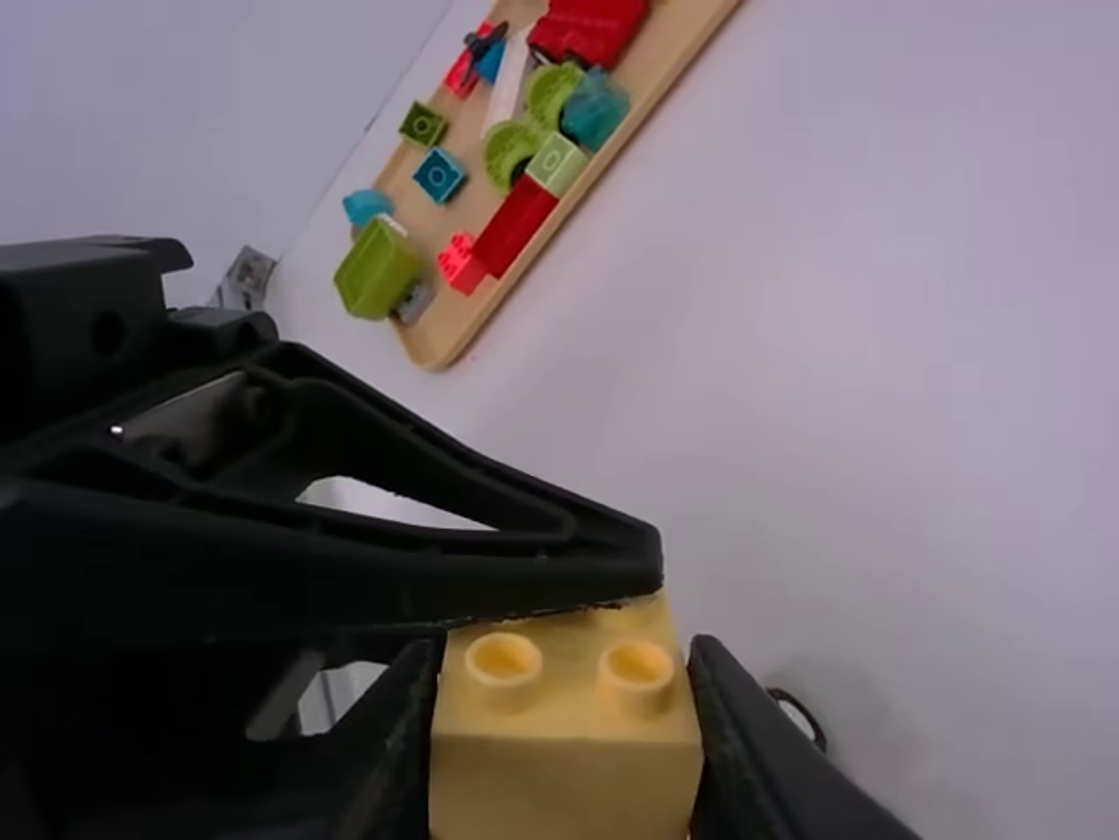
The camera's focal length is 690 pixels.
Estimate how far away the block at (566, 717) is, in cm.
7.9
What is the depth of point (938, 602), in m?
0.237
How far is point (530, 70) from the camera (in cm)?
51.6
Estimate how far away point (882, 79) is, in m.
0.319
